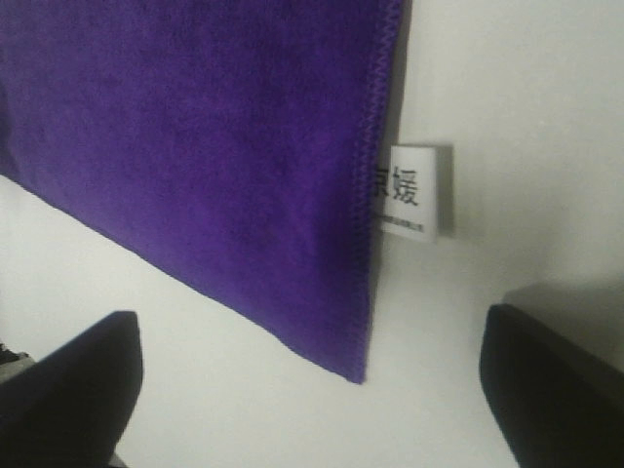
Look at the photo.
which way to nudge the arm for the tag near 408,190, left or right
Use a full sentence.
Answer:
Compared with the jaws, the tag near 408,190 is off to the right.
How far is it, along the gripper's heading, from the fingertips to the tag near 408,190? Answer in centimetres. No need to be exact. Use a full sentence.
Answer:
Only counting the approach direction, the tag near 408,190 is forward of the fingertip plane by 2cm.
